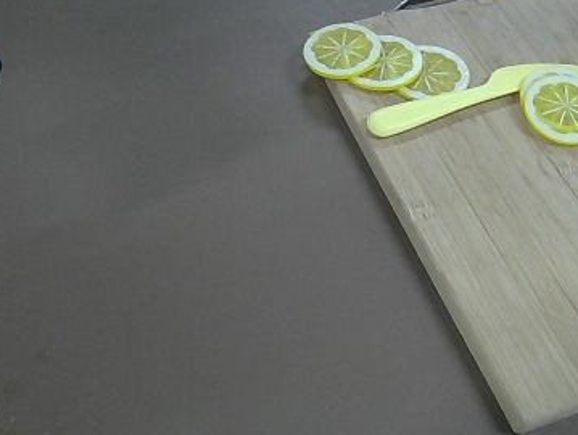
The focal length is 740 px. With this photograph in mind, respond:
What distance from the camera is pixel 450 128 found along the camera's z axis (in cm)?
51.4

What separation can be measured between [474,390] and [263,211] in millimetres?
175

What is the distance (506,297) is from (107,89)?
32.7 centimetres

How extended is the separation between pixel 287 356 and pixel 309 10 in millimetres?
310

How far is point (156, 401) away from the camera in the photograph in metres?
0.42

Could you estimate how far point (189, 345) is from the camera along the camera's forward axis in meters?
0.44

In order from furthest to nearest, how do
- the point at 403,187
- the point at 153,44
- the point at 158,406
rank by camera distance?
the point at 153,44
the point at 403,187
the point at 158,406

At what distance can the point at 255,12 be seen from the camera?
2.014 ft

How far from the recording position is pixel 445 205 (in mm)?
476

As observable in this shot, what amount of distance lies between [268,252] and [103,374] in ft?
0.41

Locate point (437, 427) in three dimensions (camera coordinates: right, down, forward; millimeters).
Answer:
(81, 116, 410)

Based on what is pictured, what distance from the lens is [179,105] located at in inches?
21.77

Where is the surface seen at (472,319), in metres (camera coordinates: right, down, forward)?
(0.106, 0.059, 0.429)

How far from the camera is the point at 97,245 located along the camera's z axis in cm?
48.1

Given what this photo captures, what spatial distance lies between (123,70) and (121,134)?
0.220 ft

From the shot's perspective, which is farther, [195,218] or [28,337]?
[195,218]

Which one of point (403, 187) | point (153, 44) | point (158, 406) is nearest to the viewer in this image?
point (158, 406)

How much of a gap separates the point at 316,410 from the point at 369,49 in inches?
10.56

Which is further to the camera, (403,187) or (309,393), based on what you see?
(403,187)

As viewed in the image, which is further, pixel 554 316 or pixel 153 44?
pixel 153 44

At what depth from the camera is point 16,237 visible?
485mm

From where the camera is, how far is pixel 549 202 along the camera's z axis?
1.565ft

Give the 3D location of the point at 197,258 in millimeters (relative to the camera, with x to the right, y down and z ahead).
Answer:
(-59, 26, 475)
